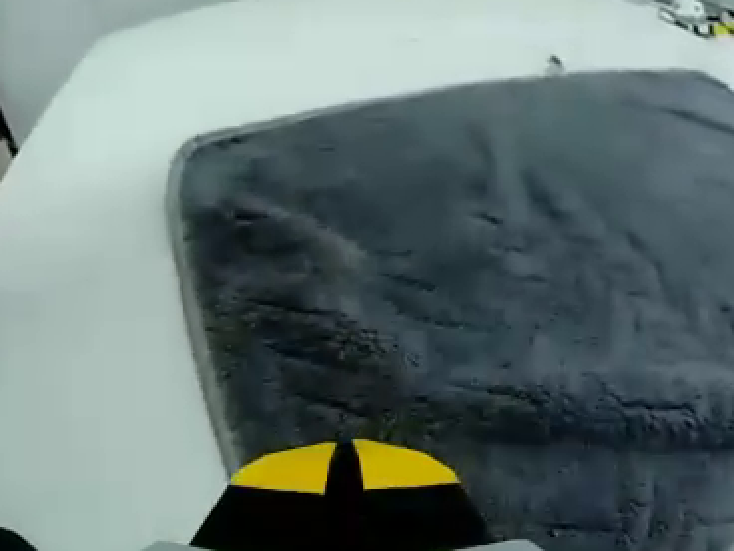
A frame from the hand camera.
**What's the depth of the point at <130, 548> in this frame?**
9.5 centimetres

**need distance the desk @ <70, 358> to the point at <585, 92>**
41.1 centimetres

**If I'm looking through this camera, how far away is the towel @ <529, 278>?**
16.5 centimetres

**Which one is deeper in the image, the desk @ <70, 358> or the point at <178, 112>?**
the point at <178, 112>

**i need the depth for the point at <362, 96>**
30.5 centimetres

**Is it the point at <358, 416> or the point at <585, 92> that's farther from the camera?**
the point at <585, 92>

**Camera distance of the point at <613, 36>?**
51.1 centimetres

**Find the distance between the point at <146, 408> and the camera.**
13.1 centimetres

